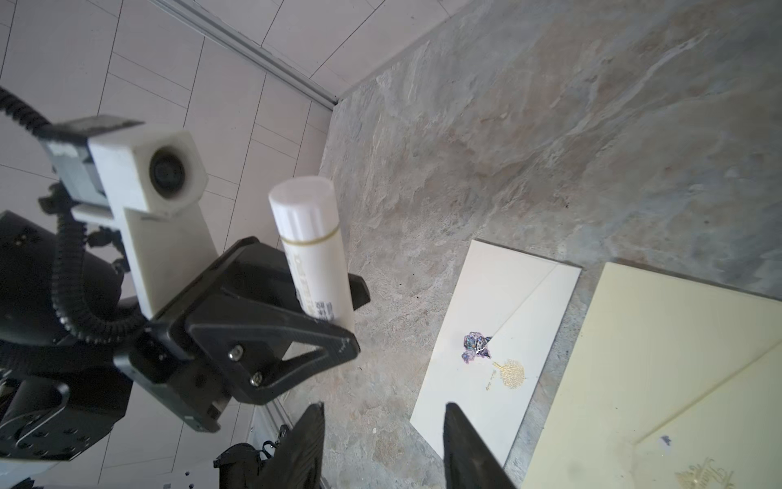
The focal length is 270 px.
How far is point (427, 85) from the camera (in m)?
0.437
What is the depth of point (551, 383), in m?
0.232
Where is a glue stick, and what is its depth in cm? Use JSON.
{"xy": [302, 199], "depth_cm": 9.8}
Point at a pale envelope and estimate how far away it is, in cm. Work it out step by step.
Position in the image: (514, 289)
Edge pixels: (438, 336), (540, 373)
Size in pixels = √((540 − 438)² + (373 − 336)²) = 109 px
Actual size ≈ 10.8 cm
Depth = focal length × actual size ÷ size in pixels = 270 × 10.8 ÷ 109 = 26.8 cm
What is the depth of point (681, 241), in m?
0.188
